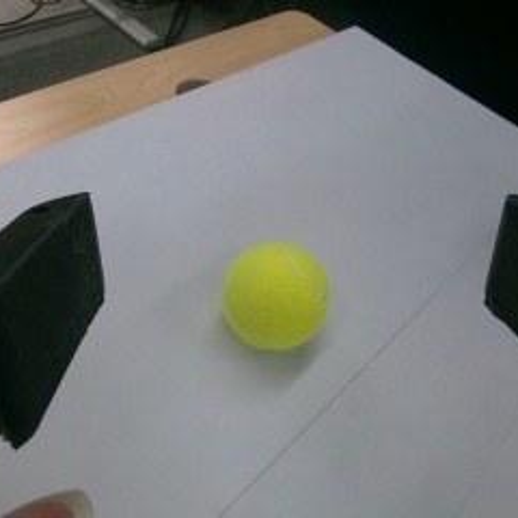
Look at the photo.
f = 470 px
* **the tennis ball at (275, 296) real width:** 6.3 cm
* **depth to the tennis ball at (275, 296):** 26.3 cm
